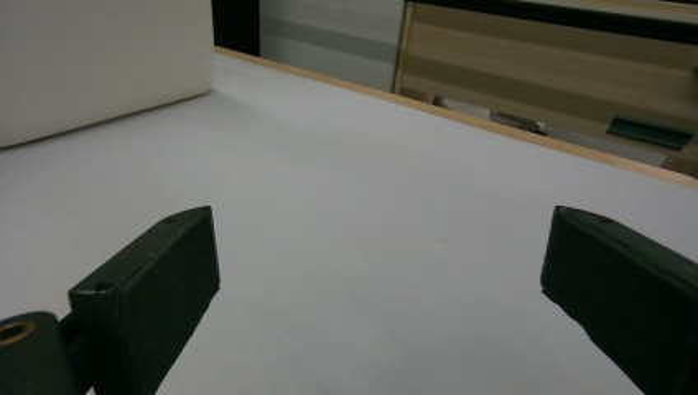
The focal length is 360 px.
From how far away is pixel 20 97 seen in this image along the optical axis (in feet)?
0.901

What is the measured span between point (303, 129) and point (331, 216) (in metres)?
0.148

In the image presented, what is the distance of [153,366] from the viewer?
6.5cm

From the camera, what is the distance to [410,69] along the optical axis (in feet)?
4.862

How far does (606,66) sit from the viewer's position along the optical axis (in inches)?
44.98

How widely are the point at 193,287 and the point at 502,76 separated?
1.456m

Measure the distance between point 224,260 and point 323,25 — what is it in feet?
5.084

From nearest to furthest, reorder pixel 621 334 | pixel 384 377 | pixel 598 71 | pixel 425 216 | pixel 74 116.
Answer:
pixel 621 334 < pixel 384 377 < pixel 425 216 < pixel 74 116 < pixel 598 71

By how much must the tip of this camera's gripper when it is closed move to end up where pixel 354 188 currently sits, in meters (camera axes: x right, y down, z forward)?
(-0.004, -0.013, 0.169)

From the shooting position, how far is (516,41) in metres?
1.242

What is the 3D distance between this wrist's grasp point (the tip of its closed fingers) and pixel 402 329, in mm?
90

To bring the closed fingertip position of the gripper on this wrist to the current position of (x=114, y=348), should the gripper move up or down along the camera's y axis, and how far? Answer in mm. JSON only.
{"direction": "down", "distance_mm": 18}

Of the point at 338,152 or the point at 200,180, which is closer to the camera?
the point at 200,180

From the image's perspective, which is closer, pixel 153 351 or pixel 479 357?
pixel 153 351

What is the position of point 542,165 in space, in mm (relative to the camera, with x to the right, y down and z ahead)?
(188, -31, 346)

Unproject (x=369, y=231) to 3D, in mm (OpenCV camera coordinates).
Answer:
(14, 23, 239)

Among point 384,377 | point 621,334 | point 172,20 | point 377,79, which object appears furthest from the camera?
point 377,79

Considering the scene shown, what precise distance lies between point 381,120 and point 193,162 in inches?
8.07

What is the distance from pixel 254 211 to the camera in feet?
0.807

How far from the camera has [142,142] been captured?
0.313 meters

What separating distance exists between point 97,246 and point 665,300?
247 millimetres

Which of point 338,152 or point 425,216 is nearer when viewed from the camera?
point 425,216

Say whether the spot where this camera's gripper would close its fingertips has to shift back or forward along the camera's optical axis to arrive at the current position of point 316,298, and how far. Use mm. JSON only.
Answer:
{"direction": "forward", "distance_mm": 76}

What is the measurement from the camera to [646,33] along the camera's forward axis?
82.7cm

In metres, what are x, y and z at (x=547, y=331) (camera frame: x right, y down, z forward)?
(0.103, 0.070, 0.184)

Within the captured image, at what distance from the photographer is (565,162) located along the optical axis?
358 millimetres

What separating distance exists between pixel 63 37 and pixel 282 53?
1553 mm
